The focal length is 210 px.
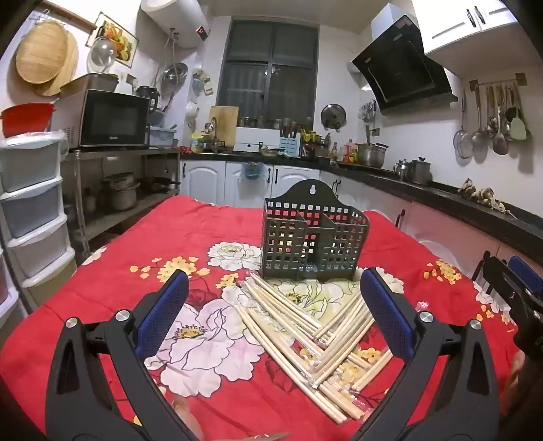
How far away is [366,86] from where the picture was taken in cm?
187.9

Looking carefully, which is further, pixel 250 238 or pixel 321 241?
pixel 250 238

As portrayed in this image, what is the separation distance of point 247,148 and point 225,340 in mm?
2209

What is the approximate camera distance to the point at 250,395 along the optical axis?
0.135 m

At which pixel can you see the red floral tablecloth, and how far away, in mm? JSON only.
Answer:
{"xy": [129, 277], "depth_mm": 269}

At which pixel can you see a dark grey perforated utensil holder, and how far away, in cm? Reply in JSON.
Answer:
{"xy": [313, 237], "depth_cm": 33.1}

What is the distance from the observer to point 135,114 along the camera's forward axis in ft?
2.590

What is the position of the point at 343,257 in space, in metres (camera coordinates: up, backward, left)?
(-0.073, -0.340, -0.125)

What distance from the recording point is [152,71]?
4.397 feet

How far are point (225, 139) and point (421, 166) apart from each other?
1882 mm

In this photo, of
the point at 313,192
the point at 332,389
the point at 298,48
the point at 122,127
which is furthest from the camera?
the point at 298,48

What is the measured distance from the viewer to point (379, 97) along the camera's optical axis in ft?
4.661

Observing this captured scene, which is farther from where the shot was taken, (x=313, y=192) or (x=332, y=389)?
(x=313, y=192)

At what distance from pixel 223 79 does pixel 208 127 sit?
858 millimetres

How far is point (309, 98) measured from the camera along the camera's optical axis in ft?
7.056

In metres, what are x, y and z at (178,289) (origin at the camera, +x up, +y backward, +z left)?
(-0.036, -0.091, 0.046)

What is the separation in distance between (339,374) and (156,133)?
163.3cm

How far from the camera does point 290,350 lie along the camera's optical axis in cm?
19.2

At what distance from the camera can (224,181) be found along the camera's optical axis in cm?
175.8
